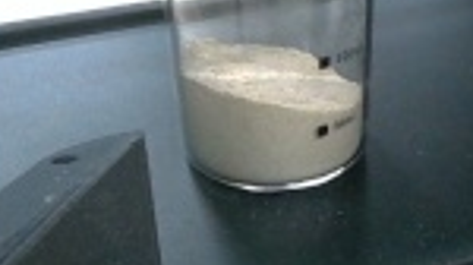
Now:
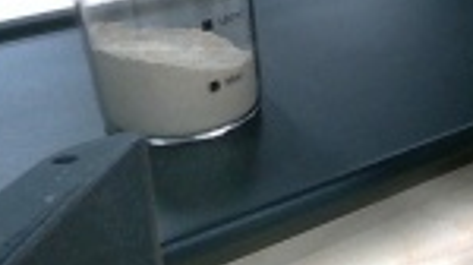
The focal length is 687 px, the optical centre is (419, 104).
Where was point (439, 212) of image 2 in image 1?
out of view
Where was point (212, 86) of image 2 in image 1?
[320, 131]
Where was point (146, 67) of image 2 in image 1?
[248, 106]
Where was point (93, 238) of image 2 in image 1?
on the gripper
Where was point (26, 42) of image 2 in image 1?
[99, 39]
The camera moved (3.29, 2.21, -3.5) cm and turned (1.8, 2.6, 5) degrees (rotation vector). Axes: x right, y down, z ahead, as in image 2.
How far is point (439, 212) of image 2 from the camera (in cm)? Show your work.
In image 1: out of view, so can't triangulate
Depth ~ 21.7 cm
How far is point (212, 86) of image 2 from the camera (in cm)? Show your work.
In image 1: (320, 131)
Lens distortion: small
Corrected for the turn = (320, 131) rotated by (-1.8, -2.6, -5) degrees = (291, 163)
Parallax in x = 291 - 212 = 79 px
Pixels from centre = 291 - 419 = -128 px
Depth = (focal length * move right - pixels from centre * move ahead) / parallax = (687 * 3.29 - (-128) * (-3.5)) / 79 = (2260.23 - 448) / 79 = 1812.23 / 79 = 22.9 cm
